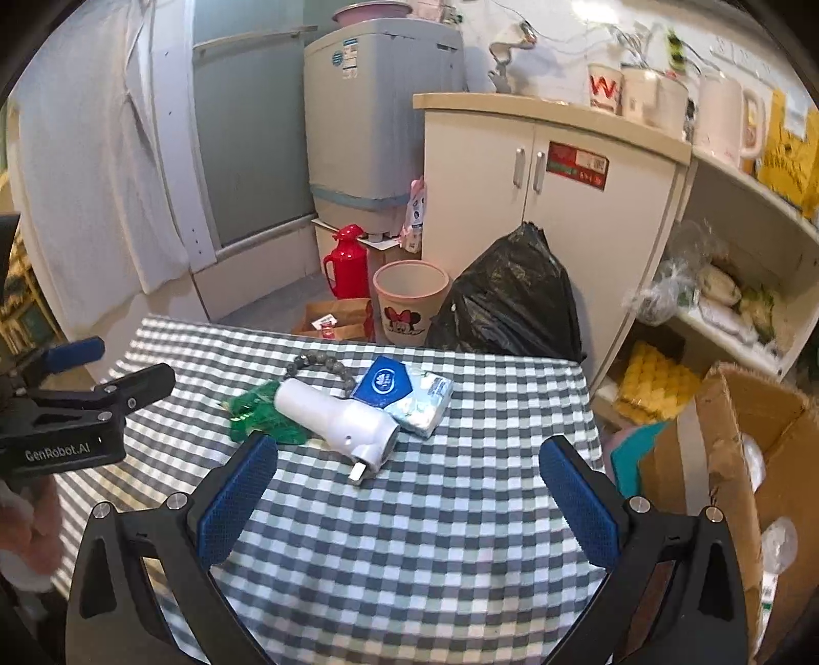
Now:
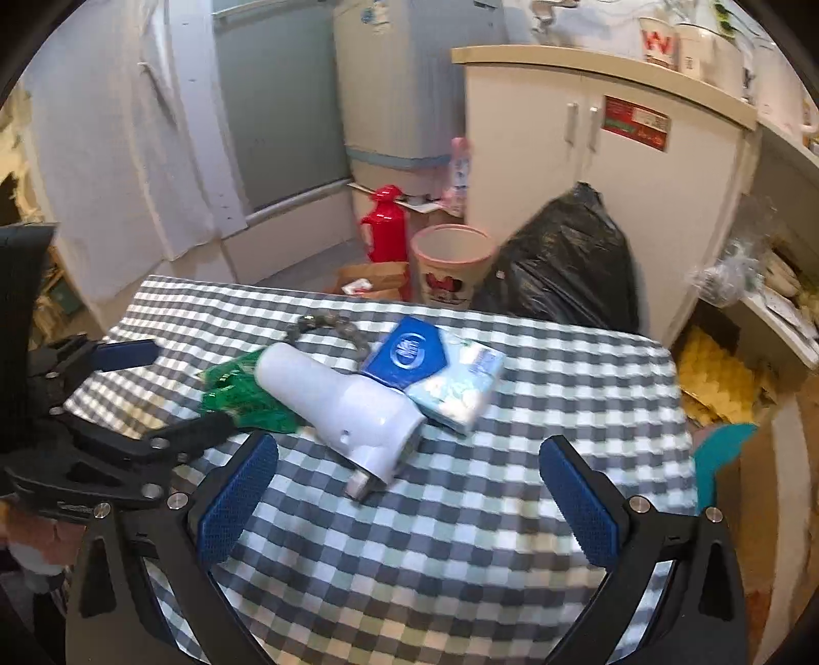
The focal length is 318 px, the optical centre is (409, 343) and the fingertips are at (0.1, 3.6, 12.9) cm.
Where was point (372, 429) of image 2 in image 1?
[366, 434]
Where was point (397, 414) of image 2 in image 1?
[381, 424]
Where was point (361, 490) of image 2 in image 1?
[360, 477]
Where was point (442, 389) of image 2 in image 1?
[409, 406]
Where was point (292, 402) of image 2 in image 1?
[304, 421]
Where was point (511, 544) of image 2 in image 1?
[465, 507]
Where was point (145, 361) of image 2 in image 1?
[164, 395]
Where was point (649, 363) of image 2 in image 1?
[566, 381]
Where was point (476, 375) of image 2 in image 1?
[433, 396]
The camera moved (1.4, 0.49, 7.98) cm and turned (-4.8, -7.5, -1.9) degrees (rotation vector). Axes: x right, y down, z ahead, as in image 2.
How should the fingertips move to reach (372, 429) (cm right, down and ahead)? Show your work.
In image 1: (366, 434)
Lens distortion: small
Corrected for the turn = (366, 434) rotated by (4.8, 7.5, 1.9) degrees = (406, 404)
Parallax in x = 406 − 372 = 34 px
Pixels from centre = 406 − 409 = -3 px
Depth = (focal length × move right − pixels from centre × move ahead) ÷ parallax = (318 × 1.4 − (-3) × 7.98) ÷ 34 = (445.2 − (-23.94)) ÷ 34 = 469.14 ÷ 34 = 13.8 cm
Right of the camera = (x − centre x) × depth ÷ focal length = (372 − 409) × 13.8 ÷ 318 = -1.6 cm
Down from the camera = (y − centre y) × depth ÷ focal length = (429 − 343) × 13.8 ÷ 318 = 3.7 cm
Offset = (right, down, depth) − fingertips = (-1.6, 3.7, 13.8) − (0.1, 3.6, 12.9) = (-1.7, 0.1, 0.9) cm
Would closing now pinch that exact spot? maybe
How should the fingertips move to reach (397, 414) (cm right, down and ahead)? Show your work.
In image 1: (381, 424)
Lens distortion: small
Corrected for the turn = (381, 424) rotated by (4.8, 7.5, 1.9) degrees = (421, 396)
Parallax in x = 421 − 397 = 24 px
Pixels from centre = 421 − 409 = 12 px
Depth = (focal length × move right − pixels from centre × move ahead) ÷ parallax = (318 × 1.4 − 12 × 7.98) ÷ 24 = (445.2 − 95.76) ÷ 24 = 349.44 ÷ 24 = 14.6 cm
Right of the camera = (x − centre x) × depth ÷ focal length = (397 − 409) × 14.6 ÷ 318 = -0.6 cm
Down from the camera = (y − centre y) × depth ÷ focal length = (414 − 343) × 14.6 ÷ 318 = 3.3 cm
Offset = (right, down, depth) − fingertips = (-0.6, 3.3, 14.6) − (0.1, 3.6, 12.9) = (-0.7, -0.3, 1.7) cm
Would closing now pinch that exact spot? no
